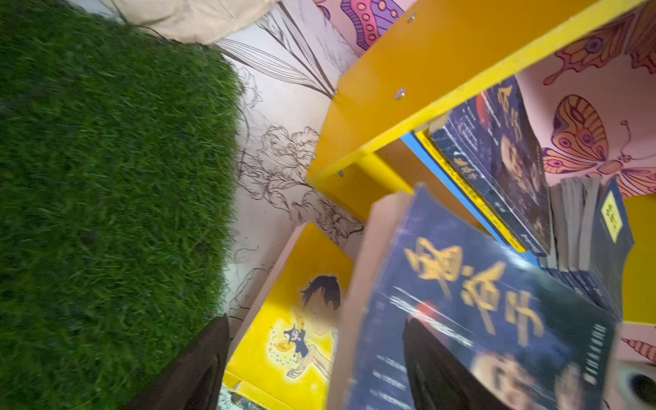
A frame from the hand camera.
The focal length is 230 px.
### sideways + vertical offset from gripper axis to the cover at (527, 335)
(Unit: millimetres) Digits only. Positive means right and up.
[145, -58]

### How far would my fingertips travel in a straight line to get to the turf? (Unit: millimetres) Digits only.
200

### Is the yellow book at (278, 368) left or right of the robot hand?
left

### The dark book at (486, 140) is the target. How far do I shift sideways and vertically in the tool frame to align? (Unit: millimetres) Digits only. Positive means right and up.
[153, 42]

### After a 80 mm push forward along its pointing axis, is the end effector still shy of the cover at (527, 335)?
no

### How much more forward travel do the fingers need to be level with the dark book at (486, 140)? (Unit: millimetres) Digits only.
138

